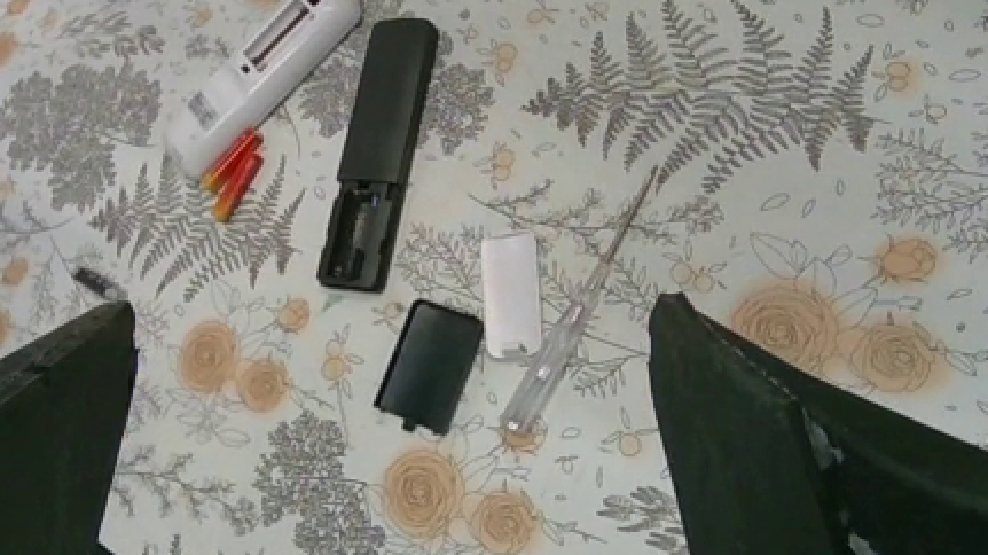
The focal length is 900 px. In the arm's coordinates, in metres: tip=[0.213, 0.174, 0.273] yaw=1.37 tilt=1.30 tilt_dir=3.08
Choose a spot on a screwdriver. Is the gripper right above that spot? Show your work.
Screwdriver: pixel (546, 370)
Spot straight below the gripper: (685, 475)
Error right in the image ≈ -0.051 m
Error up in the image ≈ 0.046 m
Image right, in the arm's axes = (cos(yaw), sin(yaw)) = (cos(1.37), sin(1.37)) = (0.199, 0.980)
Image up, in the arm's axes = (-sin(yaw), cos(yaw)) = (-0.980, 0.199)
Move = error right × image right + error up × image up = -0.051 × (0.199, 0.980) + 0.046 × (-0.980, 0.199) = (-0.055, -0.041) m
Goal = tip + move = (0.213, 0.174) + (-0.055, -0.041) = (0.158, 0.133) m
Distance to move = √((-0.055)² + (-0.041)²) = 0.069 m
Lined up (within 0.02 m)? 0.069 ≥ 0.02, so no
